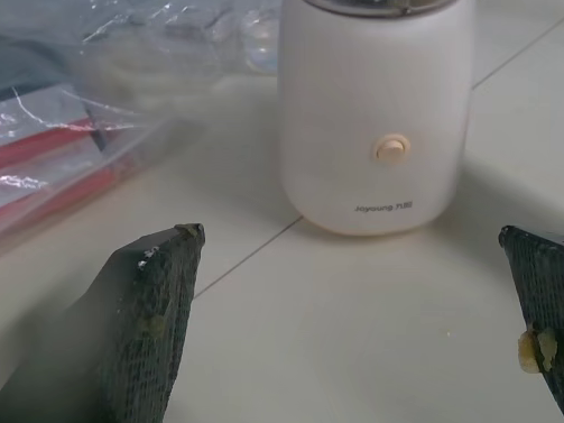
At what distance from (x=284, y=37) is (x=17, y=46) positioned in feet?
1.046

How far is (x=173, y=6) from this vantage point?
0.484 metres

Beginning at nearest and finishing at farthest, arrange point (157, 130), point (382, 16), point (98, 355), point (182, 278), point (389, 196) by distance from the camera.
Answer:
point (98, 355) → point (182, 278) → point (382, 16) → point (389, 196) → point (157, 130)

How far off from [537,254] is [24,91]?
1.418 ft

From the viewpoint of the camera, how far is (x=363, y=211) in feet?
0.957

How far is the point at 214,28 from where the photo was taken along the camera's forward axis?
465mm

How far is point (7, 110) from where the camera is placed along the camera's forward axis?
0.375 metres

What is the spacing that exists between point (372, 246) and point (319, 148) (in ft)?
0.283

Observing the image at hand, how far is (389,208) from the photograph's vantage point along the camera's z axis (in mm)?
289

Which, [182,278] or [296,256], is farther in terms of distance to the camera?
[296,256]

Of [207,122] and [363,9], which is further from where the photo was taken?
[207,122]

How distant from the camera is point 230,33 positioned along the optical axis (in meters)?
0.468

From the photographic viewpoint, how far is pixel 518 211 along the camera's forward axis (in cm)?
31.2

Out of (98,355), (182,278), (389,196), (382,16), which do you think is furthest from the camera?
(389,196)

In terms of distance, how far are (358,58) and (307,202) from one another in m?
0.108

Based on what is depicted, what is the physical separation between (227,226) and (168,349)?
262 mm

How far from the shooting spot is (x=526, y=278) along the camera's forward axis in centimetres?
8.6

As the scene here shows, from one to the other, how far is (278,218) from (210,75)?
196 millimetres

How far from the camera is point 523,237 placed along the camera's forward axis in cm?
8.5

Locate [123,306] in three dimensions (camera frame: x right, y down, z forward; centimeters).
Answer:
(-2.2, 1.4, 6.4)

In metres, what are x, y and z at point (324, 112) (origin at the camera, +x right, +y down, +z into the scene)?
(0.024, -0.057, 0.251)

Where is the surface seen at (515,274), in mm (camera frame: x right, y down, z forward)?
(50, 13, 90)

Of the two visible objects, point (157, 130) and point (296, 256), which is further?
point (157, 130)
